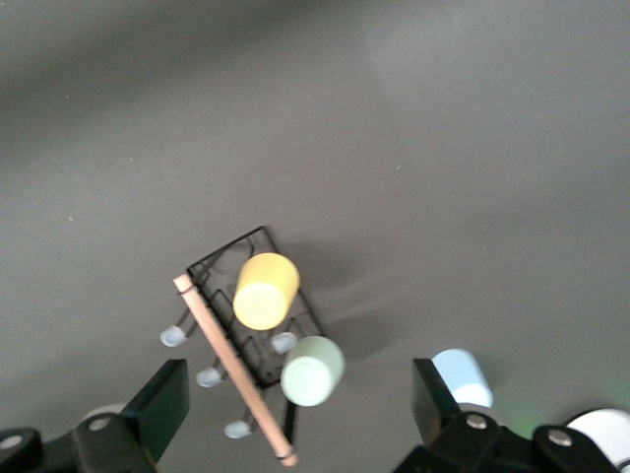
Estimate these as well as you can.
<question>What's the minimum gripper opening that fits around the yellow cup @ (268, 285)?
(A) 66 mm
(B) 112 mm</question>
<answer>(A) 66 mm</answer>
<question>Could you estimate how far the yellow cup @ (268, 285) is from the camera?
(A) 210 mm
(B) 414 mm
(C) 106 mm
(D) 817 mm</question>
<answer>(B) 414 mm</answer>
